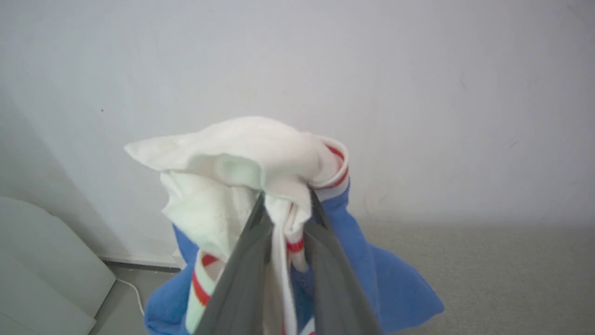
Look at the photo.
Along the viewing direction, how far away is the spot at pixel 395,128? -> 40.6 centimetres.
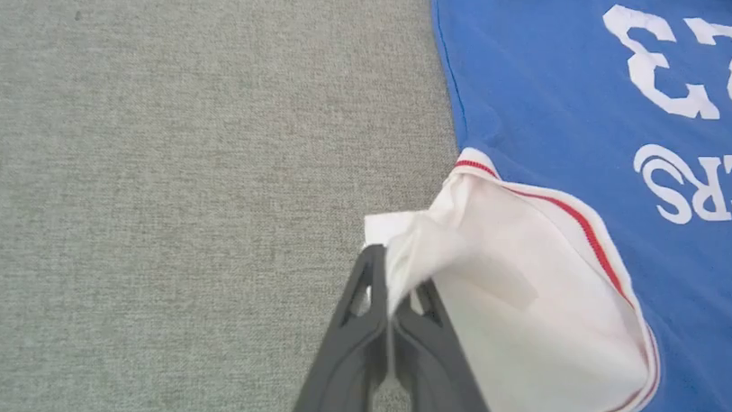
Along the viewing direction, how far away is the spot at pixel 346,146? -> 19.4 centimetres.
